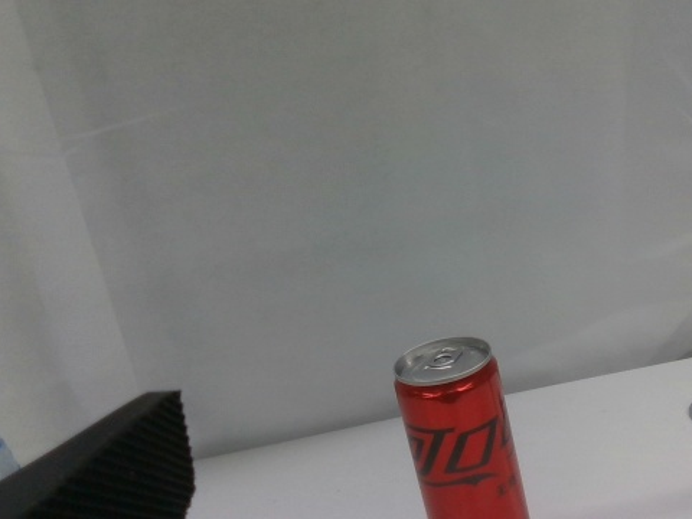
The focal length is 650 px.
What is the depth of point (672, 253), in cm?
60.7
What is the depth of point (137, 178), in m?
0.549
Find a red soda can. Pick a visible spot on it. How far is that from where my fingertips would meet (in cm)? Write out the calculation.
Where the fingertips would meet: at (467, 438), depth ≈ 11.9 cm
Red soda can: at (459, 424), depth ≈ 30.5 cm
Ahead = object depth − fingertip depth = 30.5 − 11.9 = 18.6 cm
Right of the fingertips ≈ 0.7 cm
Down from the fingertips ≈ 4.4 cm
Straight-line distance = √(ahead² + right² + down²) = √(18.6² + 0.7² + 4.4²) = 19.1 cm
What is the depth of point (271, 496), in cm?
52.8
